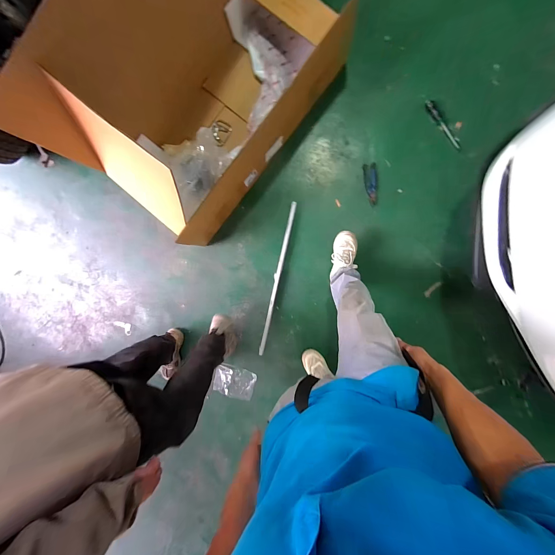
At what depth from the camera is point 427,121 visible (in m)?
1.189

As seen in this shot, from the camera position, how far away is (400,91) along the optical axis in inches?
47.18

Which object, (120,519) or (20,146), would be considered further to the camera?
(20,146)

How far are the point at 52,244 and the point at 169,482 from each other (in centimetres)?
151.9

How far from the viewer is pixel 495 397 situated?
129.1 centimetres

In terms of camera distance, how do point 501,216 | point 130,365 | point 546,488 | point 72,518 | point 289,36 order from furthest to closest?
point 289,36
point 130,365
point 501,216
point 72,518
point 546,488

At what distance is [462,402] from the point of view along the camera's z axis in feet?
1.490

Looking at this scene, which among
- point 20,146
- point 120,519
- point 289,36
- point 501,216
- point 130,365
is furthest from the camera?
point 20,146

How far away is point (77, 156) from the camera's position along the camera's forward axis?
1.078 meters

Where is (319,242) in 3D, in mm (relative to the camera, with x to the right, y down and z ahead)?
(210, -171, 1335)

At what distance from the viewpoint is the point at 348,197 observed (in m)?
1.291

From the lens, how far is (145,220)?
1.432 m

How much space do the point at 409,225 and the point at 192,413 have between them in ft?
3.999

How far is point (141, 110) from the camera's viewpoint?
1.154m

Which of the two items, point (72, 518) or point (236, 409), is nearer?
point (72, 518)

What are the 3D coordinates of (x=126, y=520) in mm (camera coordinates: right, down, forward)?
(-276, 446, 494)

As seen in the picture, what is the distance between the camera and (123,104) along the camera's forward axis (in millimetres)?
1083

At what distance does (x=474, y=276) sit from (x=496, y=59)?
1.104 meters

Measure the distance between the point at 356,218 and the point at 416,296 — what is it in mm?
472

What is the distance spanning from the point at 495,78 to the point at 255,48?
1.025 metres

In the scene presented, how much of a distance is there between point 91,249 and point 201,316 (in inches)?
28.93

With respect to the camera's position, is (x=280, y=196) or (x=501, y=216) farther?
(x=280, y=196)

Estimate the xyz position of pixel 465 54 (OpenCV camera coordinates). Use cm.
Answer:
(75.3, -89.2, 107.6)
